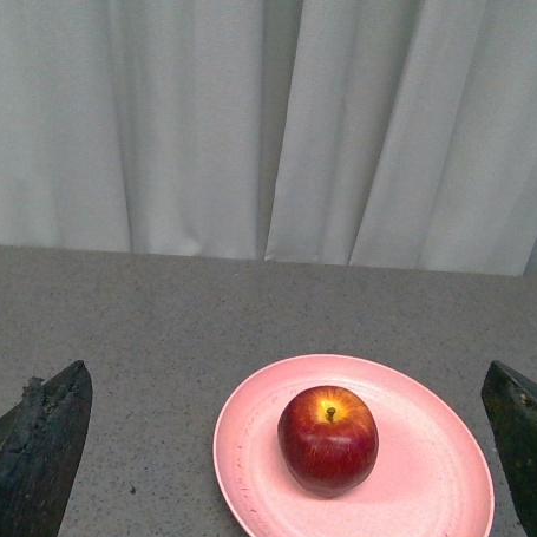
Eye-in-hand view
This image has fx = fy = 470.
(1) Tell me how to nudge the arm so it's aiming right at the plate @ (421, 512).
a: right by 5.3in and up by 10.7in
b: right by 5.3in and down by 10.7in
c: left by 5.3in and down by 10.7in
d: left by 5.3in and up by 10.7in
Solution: b
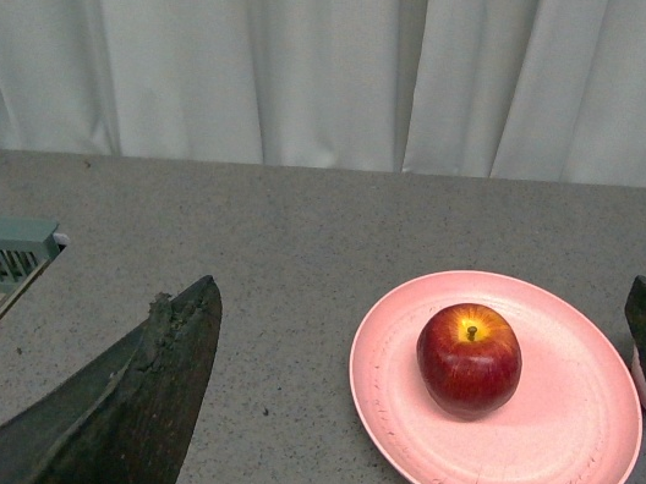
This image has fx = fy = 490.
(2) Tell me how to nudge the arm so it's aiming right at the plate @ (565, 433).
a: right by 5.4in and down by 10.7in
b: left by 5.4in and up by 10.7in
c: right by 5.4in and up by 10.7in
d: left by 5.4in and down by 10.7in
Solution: a
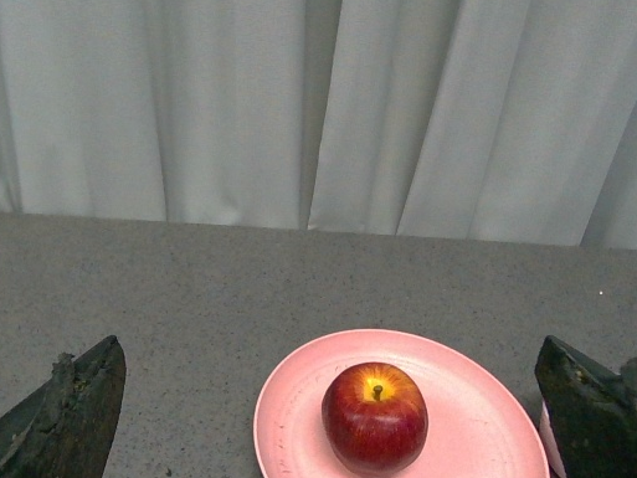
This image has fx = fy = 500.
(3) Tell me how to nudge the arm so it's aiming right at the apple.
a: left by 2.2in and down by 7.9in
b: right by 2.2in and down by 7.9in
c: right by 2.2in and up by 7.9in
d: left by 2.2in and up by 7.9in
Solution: b
